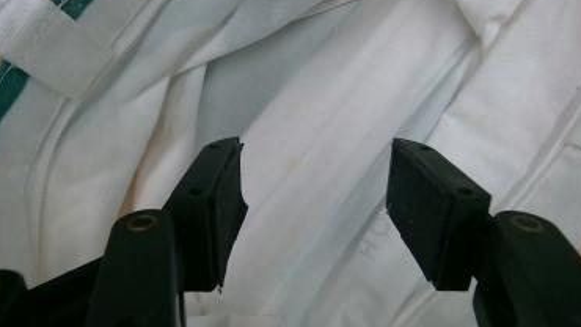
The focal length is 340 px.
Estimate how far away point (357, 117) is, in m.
0.19
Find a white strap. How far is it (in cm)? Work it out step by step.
Position in the image: (30, 33)
Opposite edges: (24, 70), (63, 12)
Span in pixels = √((63 − 24)² + (70 − 12)²) = 70 px
Real span ≈ 2.3 cm
Depth = focal length × real span / span in pixels = 340 × 2.3 / 70 = 11.2 cm
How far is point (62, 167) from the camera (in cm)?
13.6
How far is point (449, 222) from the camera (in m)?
0.08
